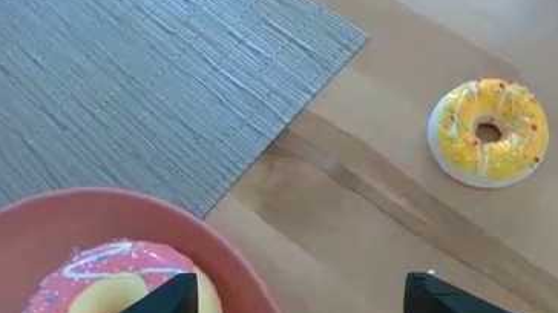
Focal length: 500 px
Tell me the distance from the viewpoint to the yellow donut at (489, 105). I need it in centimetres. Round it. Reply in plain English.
Measured from the camera, the yellow donut at (489, 105) is 22 cm away.
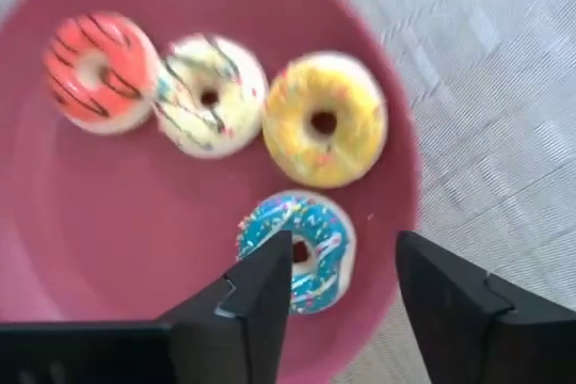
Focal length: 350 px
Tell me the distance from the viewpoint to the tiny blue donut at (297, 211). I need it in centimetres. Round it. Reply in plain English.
Measured from the camera, the tiny blue donut at (297, 211) is 13 cm away.
